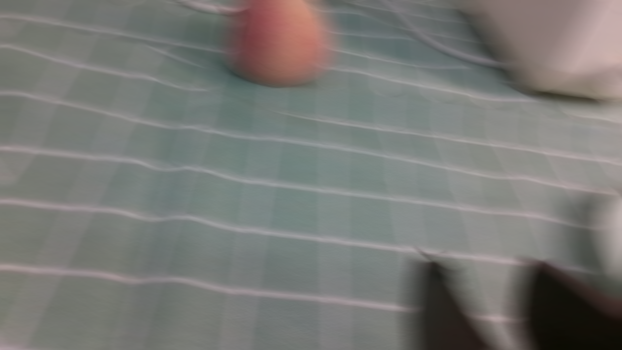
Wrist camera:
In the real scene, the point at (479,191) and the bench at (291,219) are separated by 15.2cm, point to point.
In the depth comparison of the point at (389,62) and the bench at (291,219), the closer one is the bench at (291,219).
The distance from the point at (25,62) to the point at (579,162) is 42.4cm.
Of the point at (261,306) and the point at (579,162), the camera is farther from the point at (579,162).
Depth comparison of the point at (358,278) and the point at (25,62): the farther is the point at (25,62).
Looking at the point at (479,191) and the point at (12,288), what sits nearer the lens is the point at (12,288).
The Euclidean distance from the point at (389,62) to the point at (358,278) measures 25.5cm.
